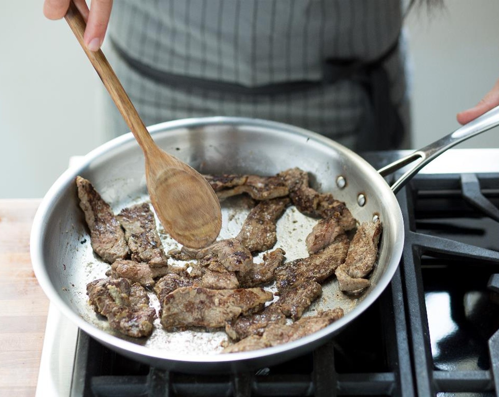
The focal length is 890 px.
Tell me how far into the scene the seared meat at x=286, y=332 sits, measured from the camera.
Roughly 69.9 centimetres.
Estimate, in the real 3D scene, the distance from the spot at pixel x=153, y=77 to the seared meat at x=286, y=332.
Roughly 37.8 centimetres.
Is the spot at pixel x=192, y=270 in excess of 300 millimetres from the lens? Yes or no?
Yes.
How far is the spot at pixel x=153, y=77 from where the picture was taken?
Roughly 96.3 centimetres.
